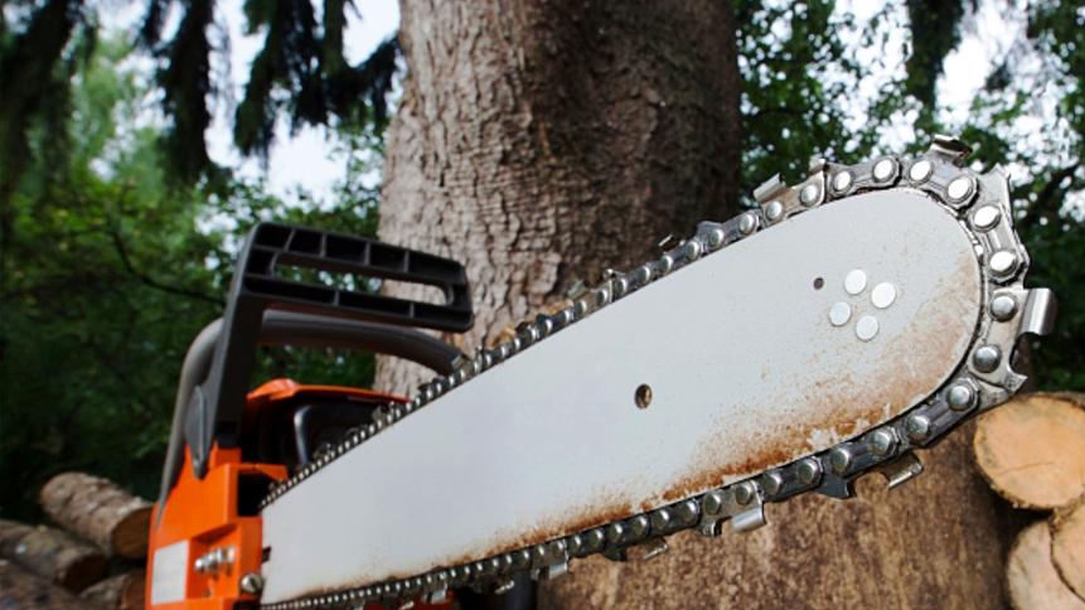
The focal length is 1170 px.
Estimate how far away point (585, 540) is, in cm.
57.0
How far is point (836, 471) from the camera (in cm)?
48.1
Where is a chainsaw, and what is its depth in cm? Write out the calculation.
Pixel: (568, 408)
Edge pixels: (153, 541), (1022, 270)
Size in pixels = √((1022 - 153)² + (541 - 270)²) = 910 px
Physical size ≈ 45.9 cm
Distance = focal length × physical size / size in pixels = 1170 × 45.9 / 910 = 59.0 cm
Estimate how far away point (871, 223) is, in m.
0.478
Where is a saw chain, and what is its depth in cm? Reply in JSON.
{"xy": [769, 484], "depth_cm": 50.3}
